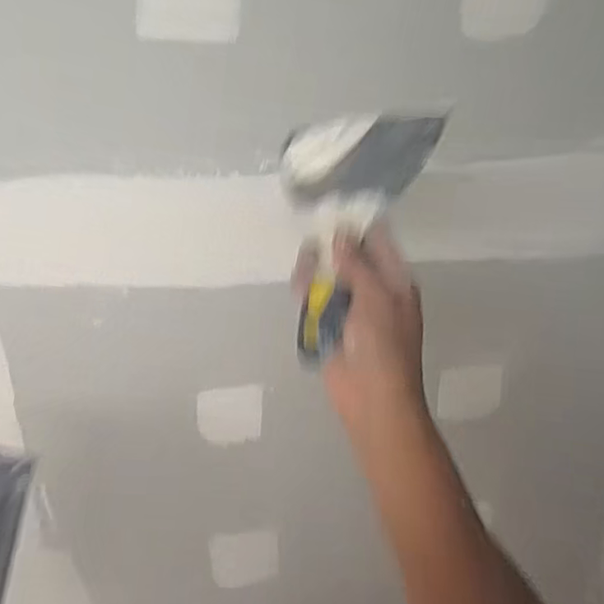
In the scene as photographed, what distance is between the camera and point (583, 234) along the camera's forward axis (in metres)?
0.914

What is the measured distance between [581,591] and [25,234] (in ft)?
3.655

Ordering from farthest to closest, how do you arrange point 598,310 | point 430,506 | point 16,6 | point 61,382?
point 598,310
point 61,382
point 16,6
point 430,506

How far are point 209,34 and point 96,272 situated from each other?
353mm

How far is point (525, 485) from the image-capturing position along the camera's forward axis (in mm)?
1037

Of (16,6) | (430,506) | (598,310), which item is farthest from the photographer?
(598,310)

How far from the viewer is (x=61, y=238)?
77.6cm

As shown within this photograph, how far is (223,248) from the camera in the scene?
802 millimetres

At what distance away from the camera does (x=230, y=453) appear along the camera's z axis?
0.972 metres

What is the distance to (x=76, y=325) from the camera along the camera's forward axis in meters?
0.820

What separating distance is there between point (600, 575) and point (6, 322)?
43.44 inches

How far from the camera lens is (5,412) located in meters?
0.851

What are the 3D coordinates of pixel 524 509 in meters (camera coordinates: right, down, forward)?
(0.401, 0.375, 1.040)

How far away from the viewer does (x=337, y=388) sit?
0.393 meters

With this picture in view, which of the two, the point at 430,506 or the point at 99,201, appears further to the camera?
the point at 99,201

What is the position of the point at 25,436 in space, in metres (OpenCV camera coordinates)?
(-0.431, 0.209, 0.873)

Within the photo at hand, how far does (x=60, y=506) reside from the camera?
92.8 centimetres

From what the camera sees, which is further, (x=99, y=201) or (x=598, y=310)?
(x=598, y=310)

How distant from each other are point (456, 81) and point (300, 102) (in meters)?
0.248

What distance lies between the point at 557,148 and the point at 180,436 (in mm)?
737

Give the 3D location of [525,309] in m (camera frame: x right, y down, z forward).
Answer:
(0.368, 0.013, 0.948)

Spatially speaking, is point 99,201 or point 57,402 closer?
point 99,201

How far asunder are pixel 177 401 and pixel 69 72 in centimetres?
51.2
